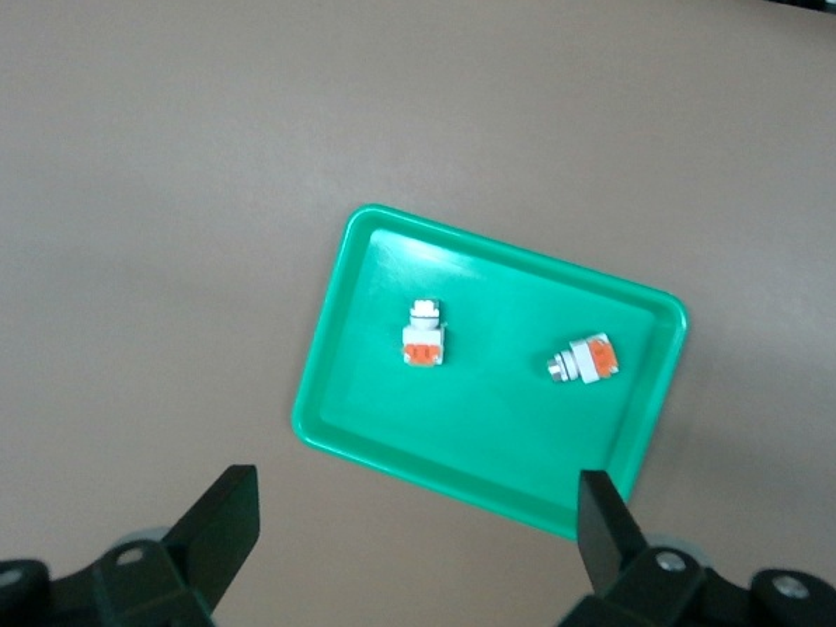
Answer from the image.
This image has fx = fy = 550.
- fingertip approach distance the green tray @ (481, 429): 38 cm
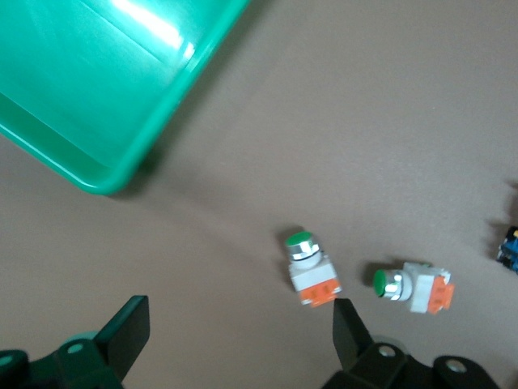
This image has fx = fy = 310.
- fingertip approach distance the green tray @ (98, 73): 12 cm
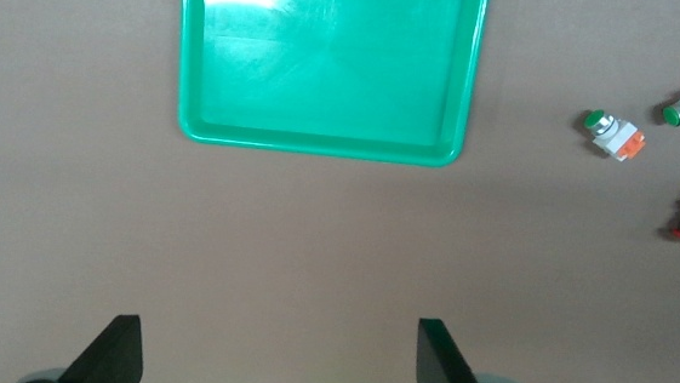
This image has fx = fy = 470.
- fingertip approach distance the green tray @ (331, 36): 40 cm
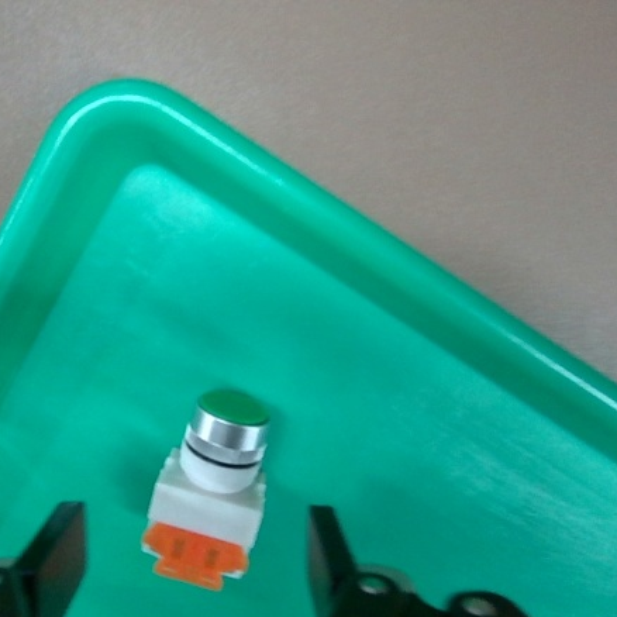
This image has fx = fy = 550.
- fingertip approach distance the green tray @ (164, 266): 4 cm
